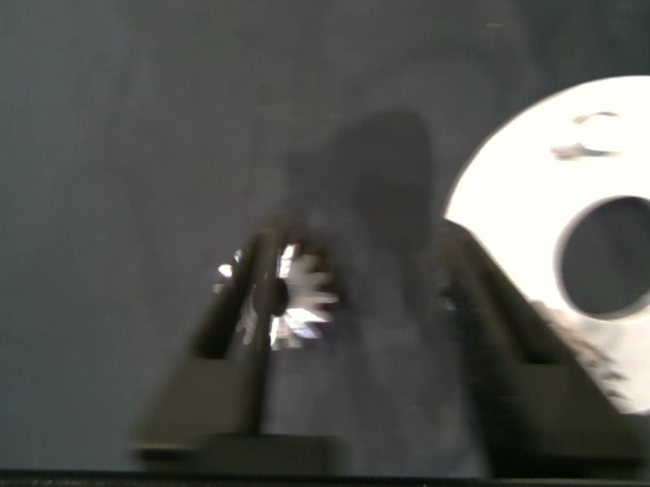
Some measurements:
**Report the point-to-point distance between the spot at (373, 348) and the spot at (633, 242). (in inches)**
4.5 inches

**Compared with the spot at (156, 467), is the spot at (275, 232) closer to the camera?**
No

**Say the depth of the spot at (416, 53). (in inches)**
6.6 inches

**Is the gap between the camera and the spot at (633, 242) smaller than 3.4 inches?**
No

**Depth-wise, the spot at (578, 360) or the spot at (179, 54): which comes first?**
The spot at (578, 360)

**In this picture, how far from the camera is the spot at (373, 348)? (in inches)**
7.5 inches

